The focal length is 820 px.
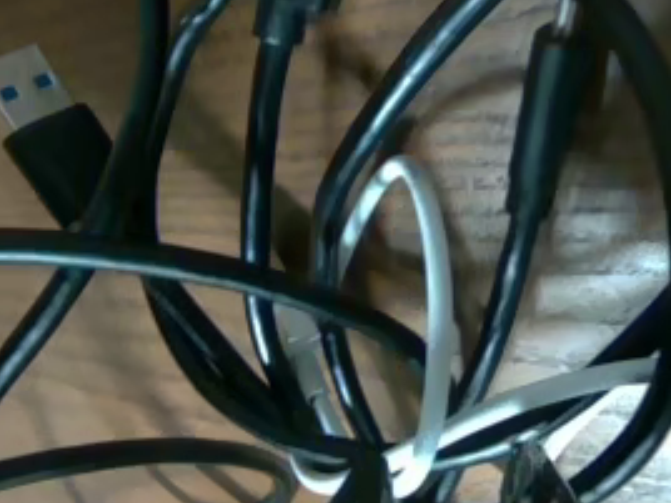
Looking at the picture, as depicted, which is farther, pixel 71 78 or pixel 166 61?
pixel 71 78

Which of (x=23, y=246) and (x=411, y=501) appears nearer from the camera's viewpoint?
(x=23, y=246)

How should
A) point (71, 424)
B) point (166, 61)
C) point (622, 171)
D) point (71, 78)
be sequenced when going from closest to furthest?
point (622, 171) → point (166, 61) → point (71, 78) → point (71, 424)

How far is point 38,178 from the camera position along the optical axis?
133mm

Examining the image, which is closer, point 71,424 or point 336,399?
point 336,399

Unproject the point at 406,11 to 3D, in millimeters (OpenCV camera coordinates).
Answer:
(11, -35, 117)

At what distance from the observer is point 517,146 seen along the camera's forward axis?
11.0cm

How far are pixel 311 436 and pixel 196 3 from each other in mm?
71

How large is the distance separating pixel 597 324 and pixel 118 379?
127 mm

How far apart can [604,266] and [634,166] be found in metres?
0.02

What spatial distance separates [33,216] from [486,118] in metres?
0.12

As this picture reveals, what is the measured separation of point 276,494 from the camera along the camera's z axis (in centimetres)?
18.5

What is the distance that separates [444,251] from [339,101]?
3.0 centimetres

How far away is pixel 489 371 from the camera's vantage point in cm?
12.1

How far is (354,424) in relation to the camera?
14.3 cm

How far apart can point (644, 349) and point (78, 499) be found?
0.646 feet

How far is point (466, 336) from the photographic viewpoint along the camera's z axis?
0.450ft

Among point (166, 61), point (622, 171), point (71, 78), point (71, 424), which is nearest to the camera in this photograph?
point (622, 171)

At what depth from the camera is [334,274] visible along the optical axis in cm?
13.2

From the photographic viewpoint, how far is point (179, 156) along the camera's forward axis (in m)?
0.16

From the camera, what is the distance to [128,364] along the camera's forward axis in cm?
20.1

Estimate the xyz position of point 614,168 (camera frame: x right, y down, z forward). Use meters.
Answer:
(0.039, -0.012, 0.110)

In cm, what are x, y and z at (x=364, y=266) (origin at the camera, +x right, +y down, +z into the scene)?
(0.5, 0.3, 14.4)
